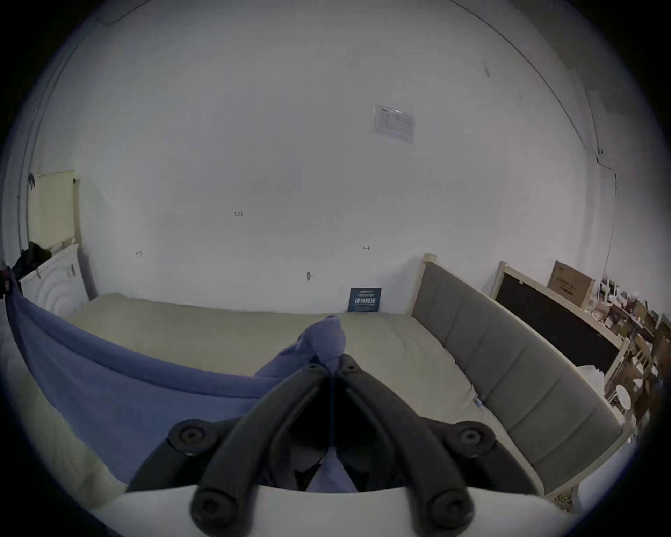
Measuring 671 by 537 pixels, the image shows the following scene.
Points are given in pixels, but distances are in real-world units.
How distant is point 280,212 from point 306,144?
32.1 cm

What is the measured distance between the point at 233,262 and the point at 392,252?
2.597ft

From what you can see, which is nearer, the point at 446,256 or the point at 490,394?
the point at 490,394

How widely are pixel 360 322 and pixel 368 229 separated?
0.456 m

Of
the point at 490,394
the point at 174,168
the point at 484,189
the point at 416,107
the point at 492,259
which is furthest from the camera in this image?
the point at 492,259

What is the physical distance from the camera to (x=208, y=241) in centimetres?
80.7

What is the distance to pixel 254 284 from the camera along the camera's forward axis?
92.3 cm

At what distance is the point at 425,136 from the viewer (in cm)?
80.4

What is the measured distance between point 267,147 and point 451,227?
1.046 m

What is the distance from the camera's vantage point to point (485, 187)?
37.68 inches

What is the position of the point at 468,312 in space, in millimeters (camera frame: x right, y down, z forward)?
(508, 165, 641)

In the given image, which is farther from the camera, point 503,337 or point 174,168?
point 174,168

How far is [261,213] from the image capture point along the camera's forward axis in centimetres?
81.8

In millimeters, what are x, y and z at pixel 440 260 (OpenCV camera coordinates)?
(616, -51, 1068)

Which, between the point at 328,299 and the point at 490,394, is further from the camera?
the point at 328,299

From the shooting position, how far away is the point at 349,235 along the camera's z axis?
0.925 meters

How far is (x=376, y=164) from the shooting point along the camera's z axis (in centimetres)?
82.6

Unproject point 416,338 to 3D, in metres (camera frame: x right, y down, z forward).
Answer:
(0.369, 0.315, 0.821)

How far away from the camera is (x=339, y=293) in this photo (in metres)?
1.023

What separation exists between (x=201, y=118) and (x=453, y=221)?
4.648 ft

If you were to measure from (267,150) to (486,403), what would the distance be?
4.218ft

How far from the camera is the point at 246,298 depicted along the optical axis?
3.076 ft

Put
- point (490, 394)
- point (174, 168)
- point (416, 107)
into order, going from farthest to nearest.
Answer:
1. point (416, 107)
2. point (174, 168)
3. point (490, 394)
